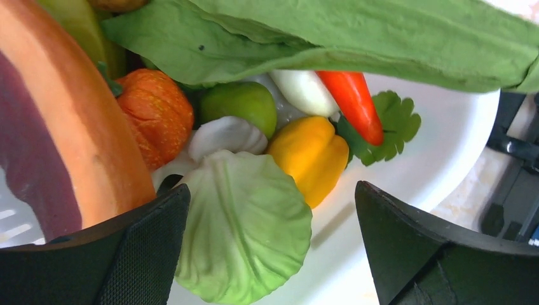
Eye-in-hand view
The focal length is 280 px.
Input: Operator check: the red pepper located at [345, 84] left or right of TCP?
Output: Going by the photo, right.
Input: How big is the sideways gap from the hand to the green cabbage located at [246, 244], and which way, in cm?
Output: About 1.5 cm to the left, I think.
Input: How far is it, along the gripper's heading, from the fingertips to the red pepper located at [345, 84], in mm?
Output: 98 mm.
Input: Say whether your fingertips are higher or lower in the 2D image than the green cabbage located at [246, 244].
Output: The fingertips are higher in the 2D image.
